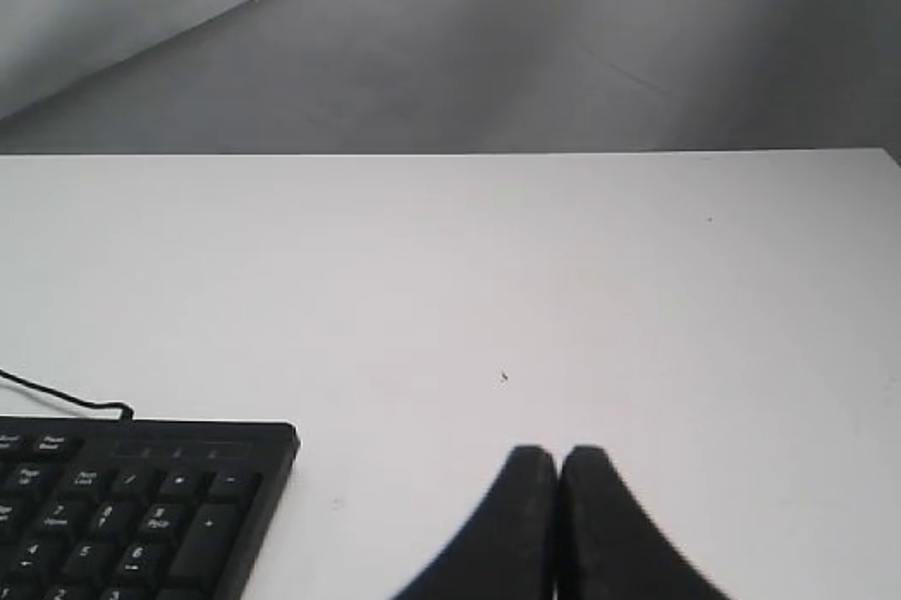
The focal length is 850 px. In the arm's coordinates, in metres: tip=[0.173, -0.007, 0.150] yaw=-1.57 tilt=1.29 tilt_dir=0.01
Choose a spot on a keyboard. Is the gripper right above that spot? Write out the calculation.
Keyboard: pixel (133, 521)
Going straight down, the gripper lands: below the picture
Offset right in the picture ≈ -0.158 m
Offset up in the picture ≈ 0.137 m
Picture right, in the arm's axes = (cos(yaw), sin(yaw)) = (cos(-1.57), sin(-1.57)) = (0.001, -1.000)
Picture up, in the arm's axes = (-sin(yaw), cos(yaw)) = (1.000, 0.001)
Move = offset right × picture right + offset up × picture up = -0.158 × (0.001, -1.000) + 0.137 × (1.000, 0.001) = (0.137, 0.158) m
Target = tip + move = (0.173, -0.007) + (0.137, 0.158) = (0.310, 0.151) m
Length of the move = √(0.137² + 0.158²) = 0.209 m
Lined up (within 0.02 m)? 0.209 ≥ 0.02, so no
